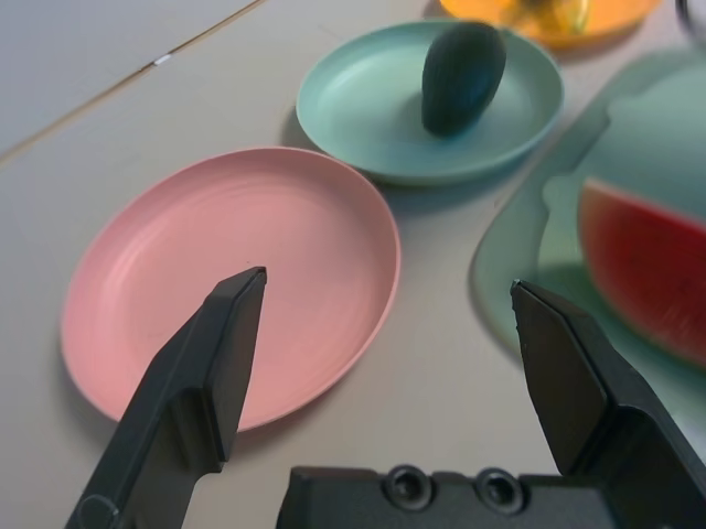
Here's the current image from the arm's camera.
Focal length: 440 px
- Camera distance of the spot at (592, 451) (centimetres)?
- I'd say 8.5cm.
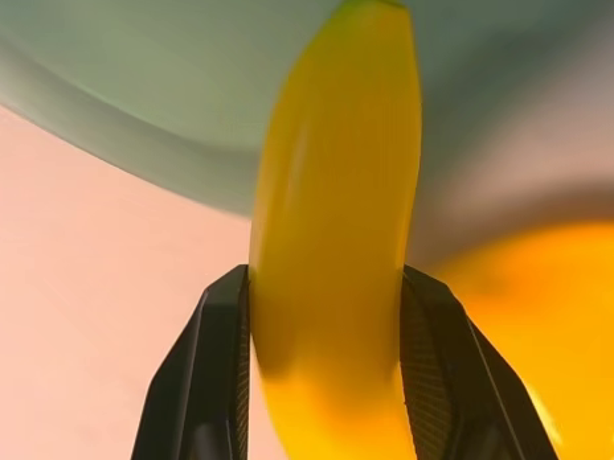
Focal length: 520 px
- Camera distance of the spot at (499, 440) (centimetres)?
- I'd say 7.9cm.
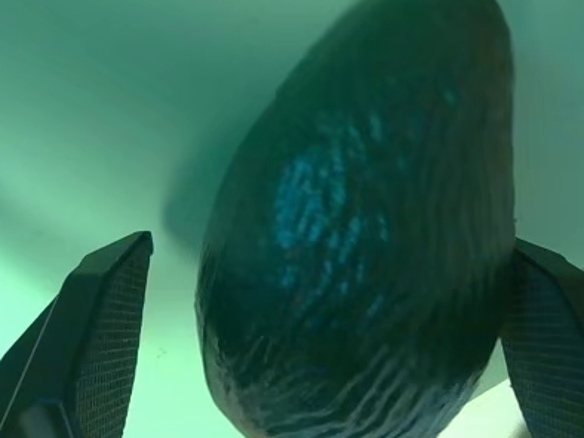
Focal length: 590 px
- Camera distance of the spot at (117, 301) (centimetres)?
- I'd say 10.3cm.
